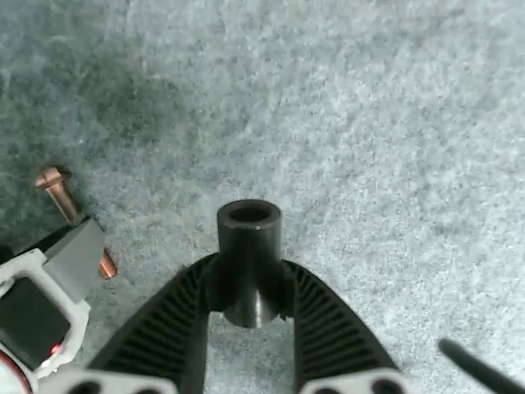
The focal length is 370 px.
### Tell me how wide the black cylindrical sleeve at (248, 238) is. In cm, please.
~2.2cm

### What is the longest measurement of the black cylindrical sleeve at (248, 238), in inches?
~1.6in

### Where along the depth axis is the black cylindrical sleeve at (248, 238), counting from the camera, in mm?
~104mm

